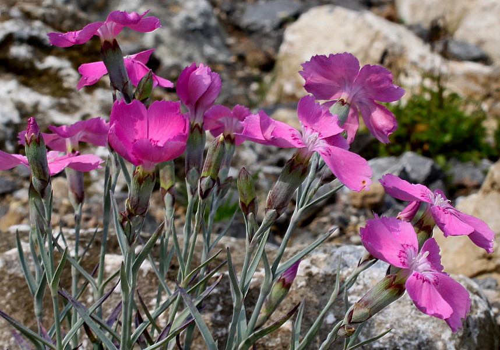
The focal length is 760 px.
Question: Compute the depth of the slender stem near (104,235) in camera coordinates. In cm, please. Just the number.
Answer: 22.2

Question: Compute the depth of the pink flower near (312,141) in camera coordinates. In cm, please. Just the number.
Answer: 19.2

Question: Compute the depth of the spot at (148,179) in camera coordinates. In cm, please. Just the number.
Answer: 18.7

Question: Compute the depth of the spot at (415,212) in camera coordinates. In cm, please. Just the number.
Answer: 19.9

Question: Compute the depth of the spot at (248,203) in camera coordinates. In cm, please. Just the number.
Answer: 19.5

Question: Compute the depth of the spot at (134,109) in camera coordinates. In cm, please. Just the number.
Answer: 18.6

